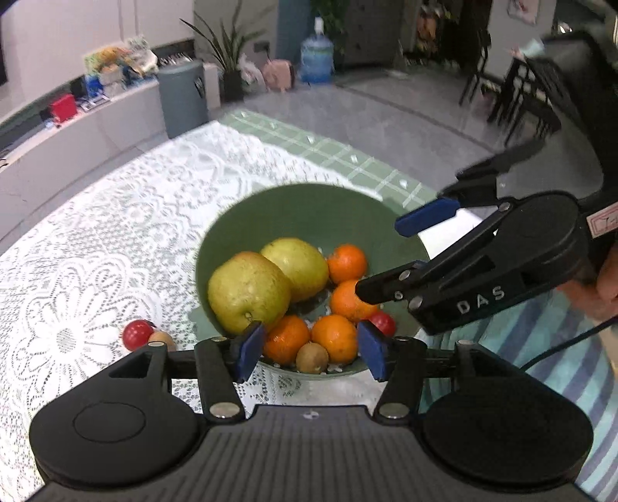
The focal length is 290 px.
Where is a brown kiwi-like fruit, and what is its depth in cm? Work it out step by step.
Position in the image: (312, 358)
Edges: (296, 355), (328, 361)
Size in the image = √((328 - 296)² + (361 - 355)²) = 33 px
True size ≈ 2.5 cm
Distance = focal length × true size / size in the image = 290 × 2.5 / 33 = 22.0 cm
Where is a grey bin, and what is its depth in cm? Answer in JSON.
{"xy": [181, 82], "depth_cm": 110.0}
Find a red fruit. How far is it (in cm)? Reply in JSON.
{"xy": [136, 333], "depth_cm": 22.6}
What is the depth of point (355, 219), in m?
0.300
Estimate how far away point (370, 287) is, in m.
0.171
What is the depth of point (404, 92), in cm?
218.8
